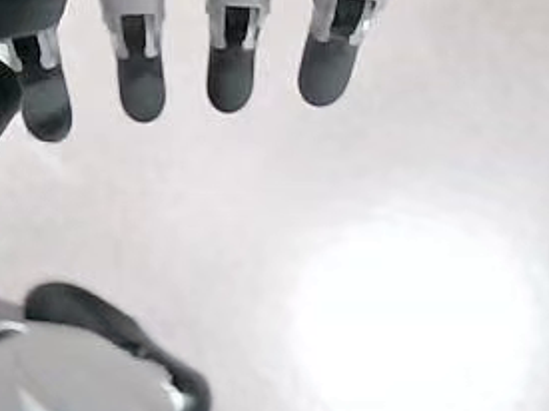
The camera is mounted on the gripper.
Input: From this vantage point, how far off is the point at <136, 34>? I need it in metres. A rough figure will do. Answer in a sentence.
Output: The point at <136, 34> is at a depth of 0.15 metres.
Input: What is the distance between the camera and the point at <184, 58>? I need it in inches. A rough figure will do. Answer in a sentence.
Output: The distance from the camera to the point at <184, 58> is 24 inches.
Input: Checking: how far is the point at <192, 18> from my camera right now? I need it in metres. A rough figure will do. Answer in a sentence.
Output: The camera sees the point at <192, 18> at a depth of 0.62 metres.
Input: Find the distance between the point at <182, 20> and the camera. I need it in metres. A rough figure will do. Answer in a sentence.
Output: The point at <182, 20> has a depth from the camera of 0.62 metres.
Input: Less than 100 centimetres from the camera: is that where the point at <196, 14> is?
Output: Yep
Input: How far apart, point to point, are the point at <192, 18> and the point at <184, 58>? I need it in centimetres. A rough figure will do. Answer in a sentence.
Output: In the real scene, the point at <192, 18> and the point at <184, 58> are separated by 4 centimetres, point to point.
